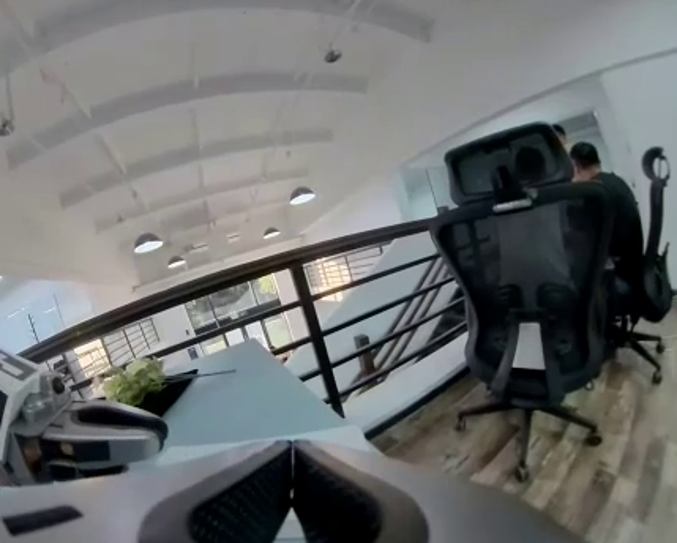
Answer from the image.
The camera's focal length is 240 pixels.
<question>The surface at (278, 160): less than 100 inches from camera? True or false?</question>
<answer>False</answer>
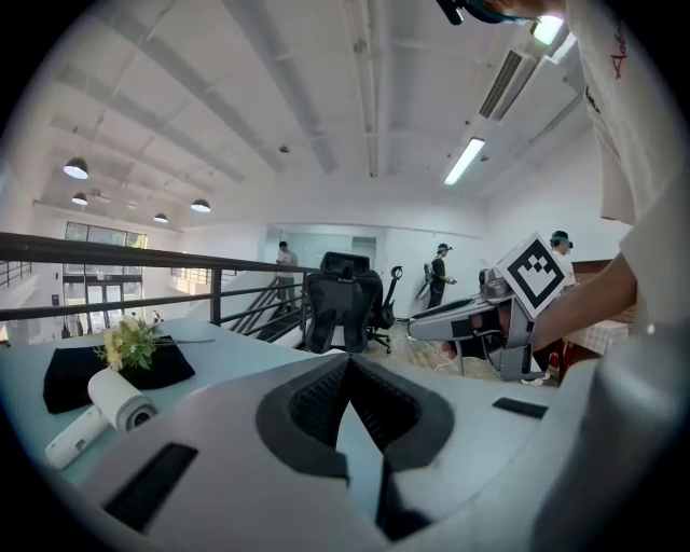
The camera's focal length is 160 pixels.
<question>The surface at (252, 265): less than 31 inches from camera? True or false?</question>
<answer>False</answer>
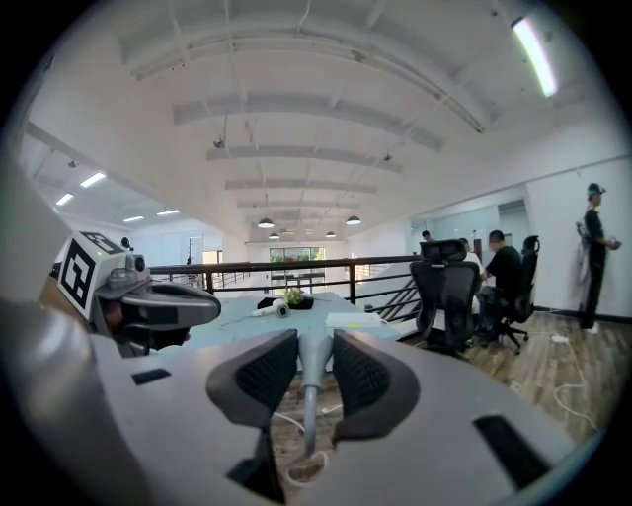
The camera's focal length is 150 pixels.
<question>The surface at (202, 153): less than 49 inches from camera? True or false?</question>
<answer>False</answer>
